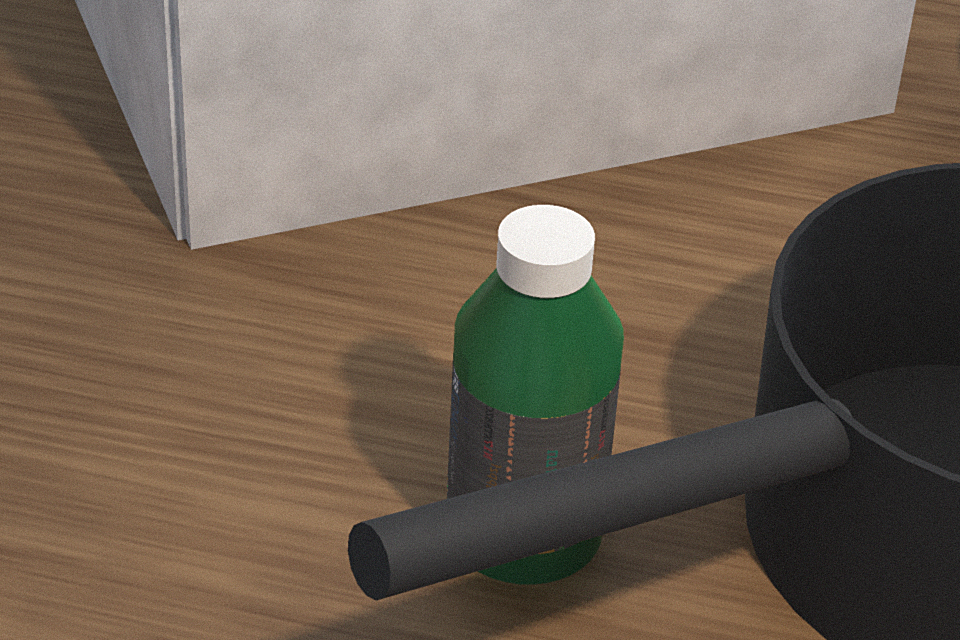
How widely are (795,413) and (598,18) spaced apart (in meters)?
0.254

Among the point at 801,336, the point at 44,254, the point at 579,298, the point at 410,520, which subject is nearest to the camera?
the point at 410,520

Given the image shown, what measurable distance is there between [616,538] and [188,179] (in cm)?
22.4

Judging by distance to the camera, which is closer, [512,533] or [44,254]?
[512,533]

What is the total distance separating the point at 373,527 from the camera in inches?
24.19

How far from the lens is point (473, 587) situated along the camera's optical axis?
0.769m

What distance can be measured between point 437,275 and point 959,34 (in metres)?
0.299

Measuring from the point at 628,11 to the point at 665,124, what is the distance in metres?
0.064

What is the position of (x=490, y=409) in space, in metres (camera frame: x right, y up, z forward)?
(0.003, -0.028, 0.724)

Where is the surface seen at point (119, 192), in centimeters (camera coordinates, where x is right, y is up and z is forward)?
(-14.7, 5.2, 92.5)

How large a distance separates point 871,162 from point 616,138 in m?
0.111

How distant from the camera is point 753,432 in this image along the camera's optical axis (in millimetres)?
685

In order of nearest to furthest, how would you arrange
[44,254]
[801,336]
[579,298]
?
[579,298] < [801,336] < [44,254]

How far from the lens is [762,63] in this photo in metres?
0.945

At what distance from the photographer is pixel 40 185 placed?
36.48 inches

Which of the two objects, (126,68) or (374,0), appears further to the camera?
(126,68)

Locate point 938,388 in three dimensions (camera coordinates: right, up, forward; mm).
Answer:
(171, -26, 849)

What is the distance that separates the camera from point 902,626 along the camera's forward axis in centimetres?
73.0

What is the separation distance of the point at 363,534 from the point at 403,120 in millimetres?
309

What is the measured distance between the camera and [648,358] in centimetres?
86.1

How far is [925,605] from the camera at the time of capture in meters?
0.719

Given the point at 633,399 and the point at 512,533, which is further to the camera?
the point at 633,399

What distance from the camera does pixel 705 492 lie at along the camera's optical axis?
0.672 metres
